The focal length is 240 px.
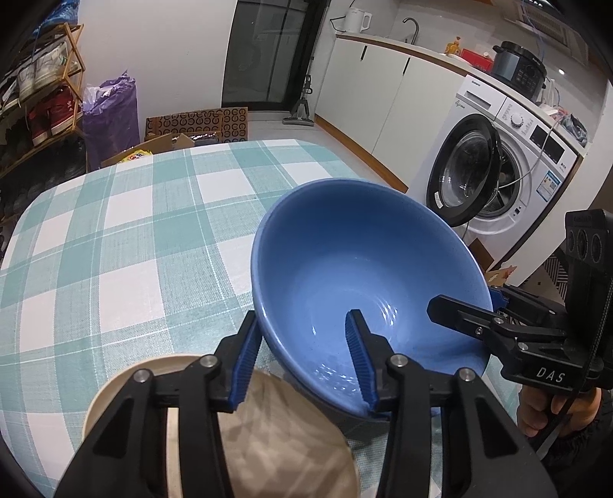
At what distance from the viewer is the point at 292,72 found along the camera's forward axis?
1452 mm

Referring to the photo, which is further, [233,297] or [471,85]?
[471,85]

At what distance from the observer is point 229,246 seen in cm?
25.7

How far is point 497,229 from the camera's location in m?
0.742

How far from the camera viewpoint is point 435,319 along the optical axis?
13.5 centimetres

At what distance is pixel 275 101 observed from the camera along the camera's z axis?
5.319 feet

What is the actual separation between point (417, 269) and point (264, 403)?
16.8 centimetres

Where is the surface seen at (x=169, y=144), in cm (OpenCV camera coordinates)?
(-51.7, -41.9, 72.1)

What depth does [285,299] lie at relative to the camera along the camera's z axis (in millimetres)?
158

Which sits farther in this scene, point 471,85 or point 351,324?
point 471,85

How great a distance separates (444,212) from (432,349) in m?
0.768

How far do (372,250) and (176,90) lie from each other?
1078 mm

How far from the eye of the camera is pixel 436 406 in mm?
63

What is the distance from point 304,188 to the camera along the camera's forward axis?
15.7 centimetres

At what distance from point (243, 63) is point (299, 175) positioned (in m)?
1.561

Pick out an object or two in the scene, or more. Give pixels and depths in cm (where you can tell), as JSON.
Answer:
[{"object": "washer", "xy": [510, 153]}, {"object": "glazed blue bowl", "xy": [364, 276], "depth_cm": 20.6}]

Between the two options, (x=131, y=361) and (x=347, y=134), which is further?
(x=347, y=134)

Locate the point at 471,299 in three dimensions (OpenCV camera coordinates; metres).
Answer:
(0.130, 0.035, 0.147)
